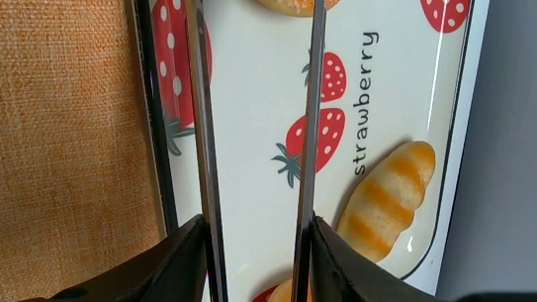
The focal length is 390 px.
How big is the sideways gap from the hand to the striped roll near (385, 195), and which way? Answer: Taken left-right from the claw, the striped roll near (385, 195) is located 0.089 metres to the right.
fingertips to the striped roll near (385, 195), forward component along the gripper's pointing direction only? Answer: The approach-axis offset between the TCP and the striped roll near (385, 195) is 0.093 metres.
